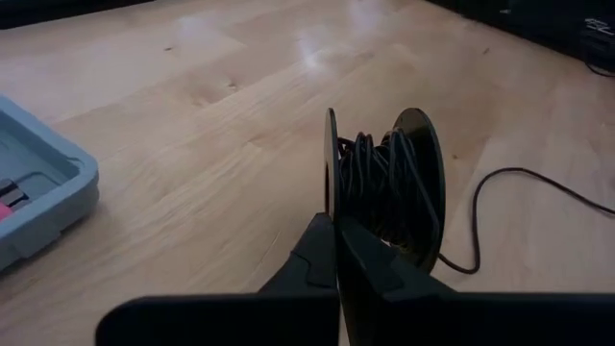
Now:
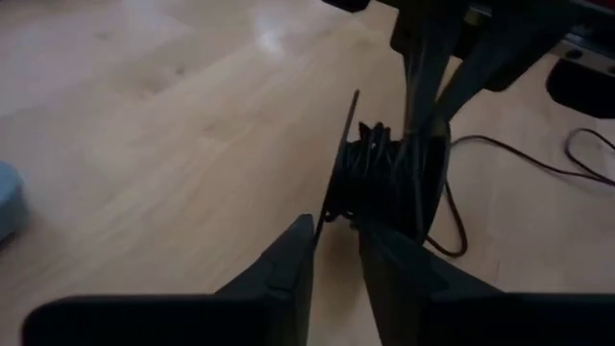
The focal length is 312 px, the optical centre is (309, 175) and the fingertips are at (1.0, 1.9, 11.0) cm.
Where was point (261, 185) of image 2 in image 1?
[302, 195]
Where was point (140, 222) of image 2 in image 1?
[190, 217]
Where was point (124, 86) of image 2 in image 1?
[183, 95]
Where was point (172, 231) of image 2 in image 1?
[218, 228]
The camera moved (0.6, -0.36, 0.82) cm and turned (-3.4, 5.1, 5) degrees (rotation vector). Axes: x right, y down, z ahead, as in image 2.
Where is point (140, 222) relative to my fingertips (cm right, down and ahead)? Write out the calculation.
In image 1: (190, 217)
Lens distortion: small
Without the rotation = (190, 217) rotated by (3.4, -5.1, -5) degrees = (162, 211)
Parallax in x = 162 - 140 = 22 px
Pixels from centre = 162 - 309 = -147 px
Depth = (focal length × move right - pixels from centre × move ahead) / parallax = (312 × 0.6 - (-147) × 0.82) / 22 = (187.2 - (-120.54)) / 22 = 307.74 / 22 = 14.0 cm
Right of the camera = (x - centre x) × depth / focal length = (140 - 309) × 14.0 / 312 = -7.6 cm
Down from the camera = (y - centre y) × depth / focal length = (222 - 175) × 14.0 / 312 = 2.1 cm
From the fingertips = (right, down, depth) - fingertips = (-7.6, 2.1, 14.0) - (1.0, 1.9, 11.0) = (-8.6, 0.2, 3.0) cm
Between the fingers? no
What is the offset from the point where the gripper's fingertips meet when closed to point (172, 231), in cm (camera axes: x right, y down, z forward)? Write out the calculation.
In image 1: (218, 228)
Lens distortion: small
Without the rotation = (218, 228) rotated by (3.4, -5.1, -5) degrees = (192, 220)
Parallax in x = 192 - 172 = 20 px
Pixels from centre = 192 - 309 = -117 px
Depth = (focal length × move right - pixels from centre × move ahead) / parallax = (312 × 0.6 - (-117) × 0.82) / 20 = (187.2 - (-95.94)) / 20 = 283.14 / 20 = 14.2 cm
Right of the camera = (x - centre x) × depth / focal length = (172 - 309) × 14.2 / 312 = -6.2 cm
Down from the camera = (y - centre y) × depth / focal length = (231 - 175) × 14.2 / 312 = 2.5 cm
From the fingertips = (right, down, depth) - fingertips = (-6.2, 2.5, 14.2) - (1.0, 1.9, 11.0) = (-7.2, 0.6, 3.2) cm
Between the fingers? no
